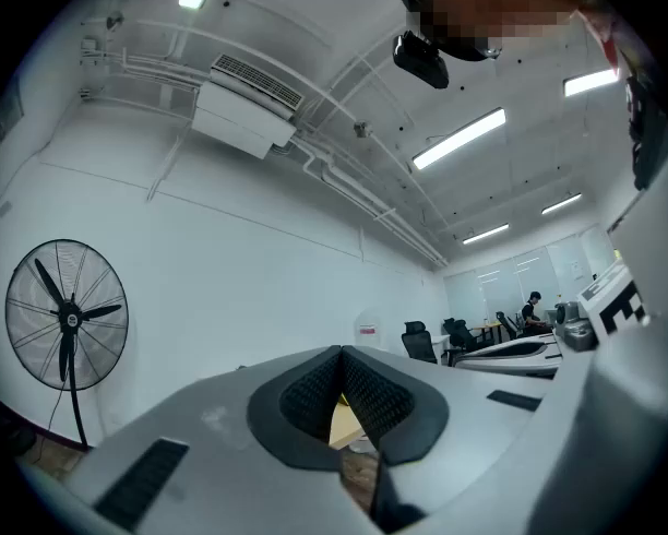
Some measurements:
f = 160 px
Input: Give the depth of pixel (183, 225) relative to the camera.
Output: 1.03 meters.
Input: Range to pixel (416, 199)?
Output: 3.38 meters.
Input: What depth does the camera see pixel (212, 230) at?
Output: 1.18 meters.
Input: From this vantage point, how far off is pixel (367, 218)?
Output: 2.94 meters.
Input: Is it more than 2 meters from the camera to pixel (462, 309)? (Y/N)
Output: Y.
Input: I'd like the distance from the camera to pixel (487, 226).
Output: 3.64 meters.
